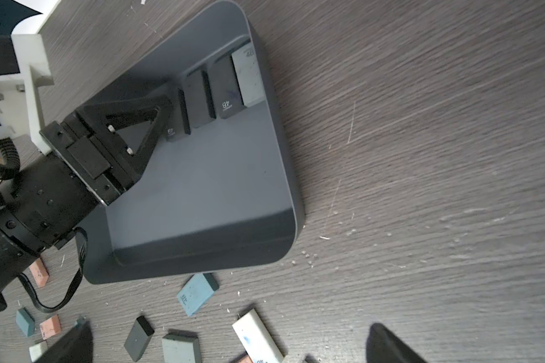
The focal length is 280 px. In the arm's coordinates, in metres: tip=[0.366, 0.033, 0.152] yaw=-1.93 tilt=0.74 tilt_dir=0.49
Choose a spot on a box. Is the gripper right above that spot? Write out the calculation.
Box: pixel (215, 184)
Where the gripper would land: (343, 249)
Gap right in the image: about -0.117 m
Gap up in the image: about 0.041 m
Image right, in the arm's axes = (cos(yaw), sin(yaw)) = (cos(-1.93), sin(-1.93)) = (-0.352, -0.936)
Image up, in the arm's axes = (-sin(yaw), cos(yaw)) = (0.936, -0.352)
Move = gap right * image right + gap up * image up = -0.117 * (-0.352, -0.936) + 0.041 * (0.936, -0.352) = (0.080, 0.095) m
Target = tip + move = (0.366, 0.033) + (0.080, 0.095) = (0.446, 0.128) m
Distance to move = sqrt(0.080^2 + 0.095^2) = 0.124 m
Lined up (within 0.02 m)? 0.124 >= 0.02, so no
